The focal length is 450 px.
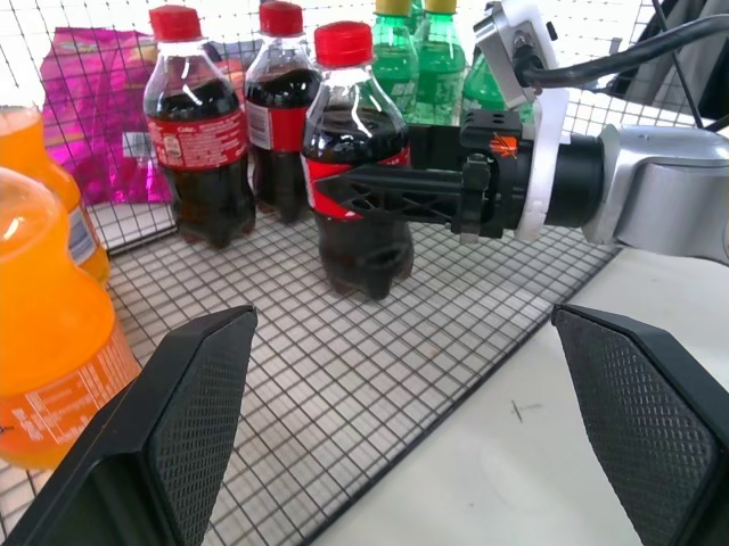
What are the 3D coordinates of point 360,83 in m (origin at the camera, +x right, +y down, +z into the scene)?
(-0.001, -0.102, 0.238)

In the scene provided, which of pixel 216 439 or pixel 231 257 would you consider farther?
pixel 231 257

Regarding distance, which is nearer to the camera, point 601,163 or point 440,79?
point 601,163

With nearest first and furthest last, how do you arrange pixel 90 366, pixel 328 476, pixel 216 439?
pixel 216 439 → pixel 90 366 → pixel 328 476

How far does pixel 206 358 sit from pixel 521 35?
185mm

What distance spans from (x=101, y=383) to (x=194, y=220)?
0.524 ft

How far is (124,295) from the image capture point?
29.9 centimetres

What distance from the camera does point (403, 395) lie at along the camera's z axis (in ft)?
0.798

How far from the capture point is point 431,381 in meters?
0.251

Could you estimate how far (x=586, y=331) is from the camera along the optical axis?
0.090 m

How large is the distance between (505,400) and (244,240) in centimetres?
22.4

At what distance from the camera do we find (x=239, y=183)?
0.319m

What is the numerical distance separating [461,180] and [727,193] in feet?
0.368

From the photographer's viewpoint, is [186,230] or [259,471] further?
[186,230]

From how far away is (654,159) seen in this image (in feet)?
0.648

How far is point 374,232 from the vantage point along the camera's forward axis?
26.6 centimetres

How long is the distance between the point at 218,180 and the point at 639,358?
11.11 inches

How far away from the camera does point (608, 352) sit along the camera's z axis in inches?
3.22

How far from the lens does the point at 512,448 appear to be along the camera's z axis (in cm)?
22.0

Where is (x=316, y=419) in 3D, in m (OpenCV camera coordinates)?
(-0.024, 0.074, 0.231)

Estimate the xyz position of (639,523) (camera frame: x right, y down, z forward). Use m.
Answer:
(0.045, 0.041, 0.073)

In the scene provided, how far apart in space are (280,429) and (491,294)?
16.8 centimetres

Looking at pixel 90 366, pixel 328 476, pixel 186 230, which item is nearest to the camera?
pixel 90 366
